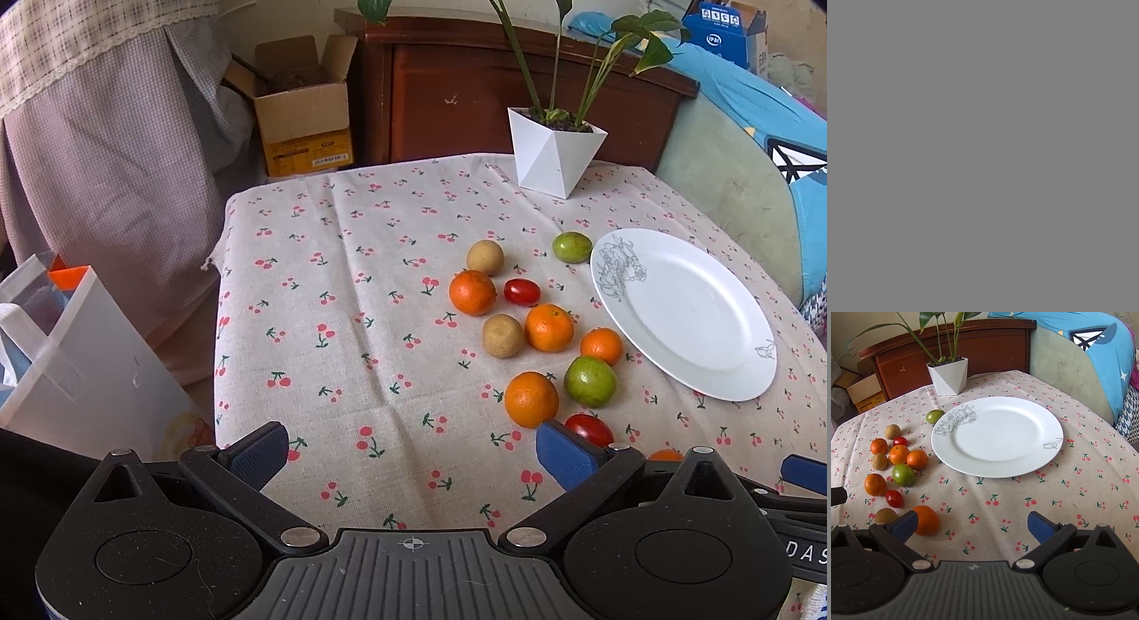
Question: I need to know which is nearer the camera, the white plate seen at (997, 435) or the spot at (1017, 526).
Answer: The spot at (1017, 526)

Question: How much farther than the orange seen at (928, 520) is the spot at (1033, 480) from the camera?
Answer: About 5.4cm

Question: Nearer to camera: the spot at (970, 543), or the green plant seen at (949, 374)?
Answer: The spot at (970, 543)

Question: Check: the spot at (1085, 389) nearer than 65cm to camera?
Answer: Yes

